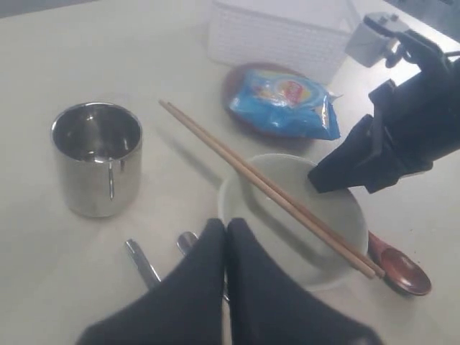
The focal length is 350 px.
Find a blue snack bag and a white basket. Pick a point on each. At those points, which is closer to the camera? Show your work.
Blue snack bag: pixel (284, 100), depth ≈ 42.9 cm
White basket: pixel (277, 32), depth ≈ 50.7 cm
Comparison: 42.9 < 50.7
Answer: blue snack bag
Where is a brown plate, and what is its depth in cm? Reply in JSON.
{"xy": [233, 85], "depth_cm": 47.1}
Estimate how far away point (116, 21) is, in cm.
59.5
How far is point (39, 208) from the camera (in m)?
0.34
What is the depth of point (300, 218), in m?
0.31
